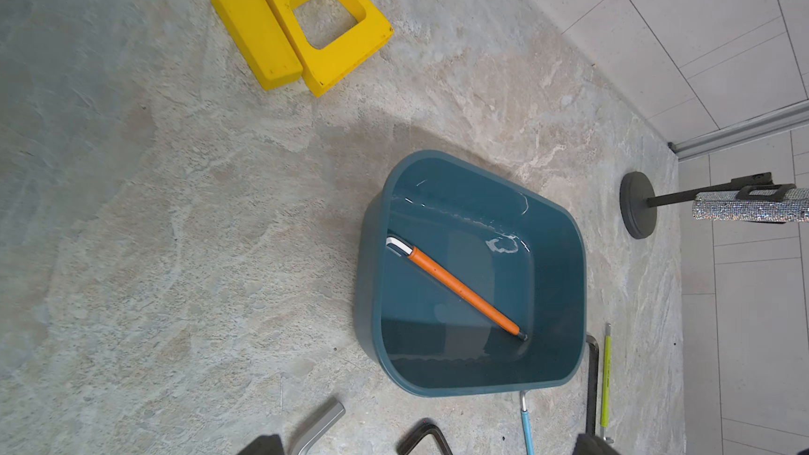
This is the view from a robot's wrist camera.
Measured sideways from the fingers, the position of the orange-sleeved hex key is 15 mm to the left.
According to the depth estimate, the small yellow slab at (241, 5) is 206 mm from the camera.
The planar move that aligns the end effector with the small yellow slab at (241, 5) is 124 mm to the left and 140 mm up.
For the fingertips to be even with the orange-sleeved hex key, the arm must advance 181 mm.
